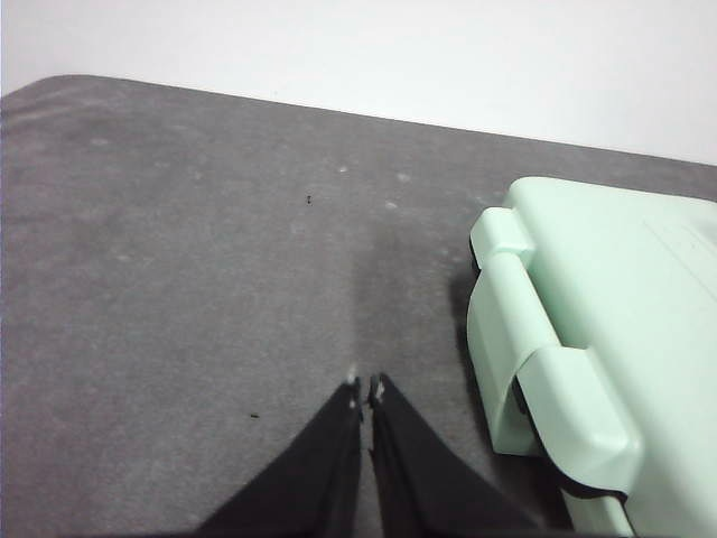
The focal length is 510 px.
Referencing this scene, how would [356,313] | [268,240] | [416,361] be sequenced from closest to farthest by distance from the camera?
[416,361], [356,313], [268,240]

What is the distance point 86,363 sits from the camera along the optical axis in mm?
260

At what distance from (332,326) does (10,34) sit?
594 mm

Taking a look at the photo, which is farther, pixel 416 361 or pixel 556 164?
pixel 556 164

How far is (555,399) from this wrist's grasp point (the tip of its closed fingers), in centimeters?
10.0

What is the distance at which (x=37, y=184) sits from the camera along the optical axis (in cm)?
39.6

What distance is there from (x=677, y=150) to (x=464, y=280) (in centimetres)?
50.9

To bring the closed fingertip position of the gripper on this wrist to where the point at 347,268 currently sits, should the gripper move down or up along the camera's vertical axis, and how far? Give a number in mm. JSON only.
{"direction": "up", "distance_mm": 30}

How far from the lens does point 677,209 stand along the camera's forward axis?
0.325 metres

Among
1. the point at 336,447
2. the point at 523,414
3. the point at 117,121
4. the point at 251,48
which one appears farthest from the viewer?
the point at 251,48

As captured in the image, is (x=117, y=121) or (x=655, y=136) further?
(x=655, y=136)

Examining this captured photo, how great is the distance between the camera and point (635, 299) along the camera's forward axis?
228 millimetres

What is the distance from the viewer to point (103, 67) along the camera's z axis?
0.632 m

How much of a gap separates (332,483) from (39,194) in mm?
397

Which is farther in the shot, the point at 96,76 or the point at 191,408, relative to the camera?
the point at 96,76

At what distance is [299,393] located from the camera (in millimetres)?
265

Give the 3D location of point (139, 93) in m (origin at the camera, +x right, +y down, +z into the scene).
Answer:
(-0.273, -0.211, 0.614)

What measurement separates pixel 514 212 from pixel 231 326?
0.596 ft

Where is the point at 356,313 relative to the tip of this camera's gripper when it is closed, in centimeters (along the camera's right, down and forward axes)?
(-0.8, -0.1, 20.5)

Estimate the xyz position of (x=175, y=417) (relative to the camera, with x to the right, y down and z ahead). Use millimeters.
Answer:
(-90, 70, 241)

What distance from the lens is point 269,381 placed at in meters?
0.269

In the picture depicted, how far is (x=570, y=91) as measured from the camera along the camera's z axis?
0.657 m

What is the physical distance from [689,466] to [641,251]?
13.8cm

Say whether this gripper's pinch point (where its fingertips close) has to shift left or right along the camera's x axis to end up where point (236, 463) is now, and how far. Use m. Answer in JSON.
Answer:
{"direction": "left", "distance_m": 0.059}

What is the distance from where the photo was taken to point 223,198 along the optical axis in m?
0.425

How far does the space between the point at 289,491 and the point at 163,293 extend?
264 millimetres

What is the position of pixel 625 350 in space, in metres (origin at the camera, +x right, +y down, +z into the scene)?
(0.101, 0.031, 0.199)
